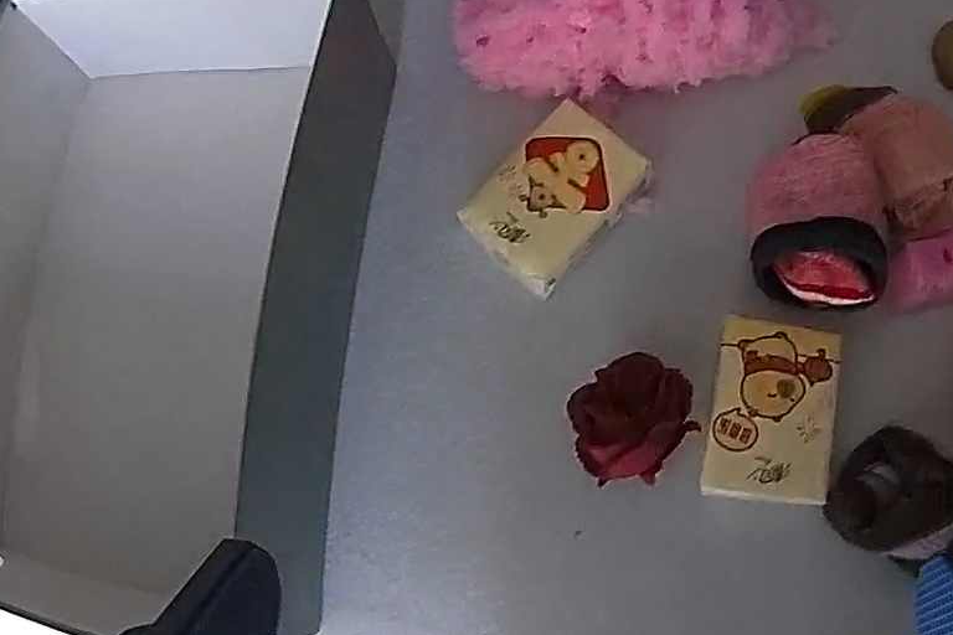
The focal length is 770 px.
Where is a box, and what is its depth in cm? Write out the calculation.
Position in the image: (768, 444)
Opposite edges: (762, 500), (783, 326)
Apparent size = sqrt((783 - 762)**2 + (500 - 326)**2) = 175 px
True size ~ 7.8 cm
Distance from the camera = focal length * true size / apparent size = 770 * 7.8 / 175 = 34.3 cm
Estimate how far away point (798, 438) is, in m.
0.325
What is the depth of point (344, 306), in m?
0.347
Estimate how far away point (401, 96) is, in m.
0.387
